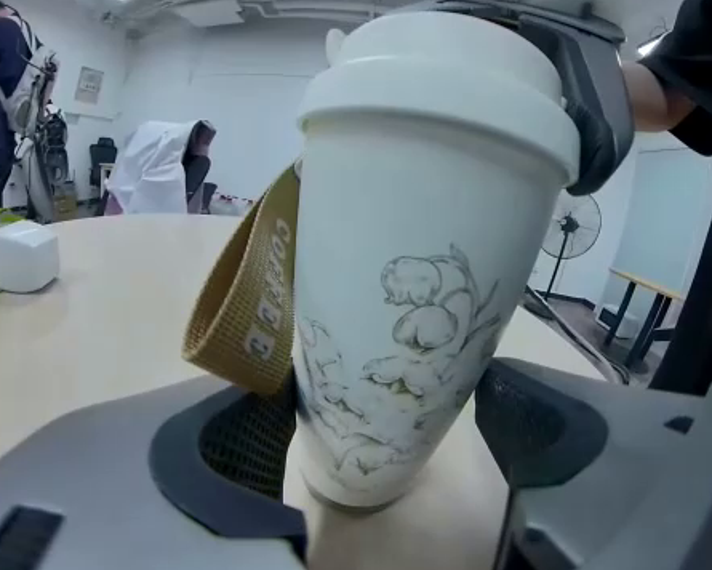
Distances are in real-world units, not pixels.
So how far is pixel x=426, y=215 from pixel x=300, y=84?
around 346.5 centimeters
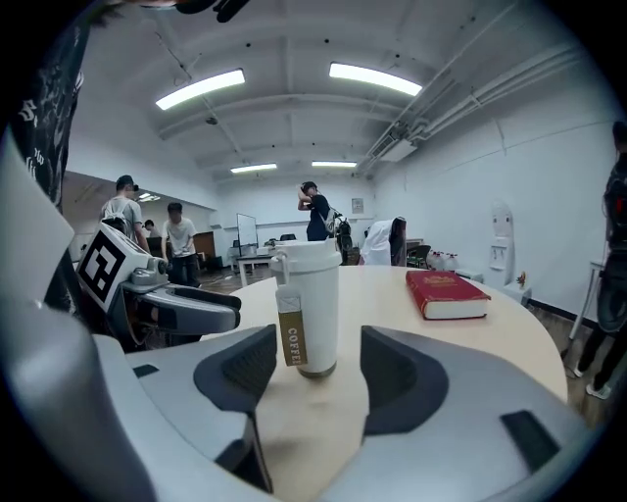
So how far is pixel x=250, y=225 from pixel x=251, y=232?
around 26.0 centimeters
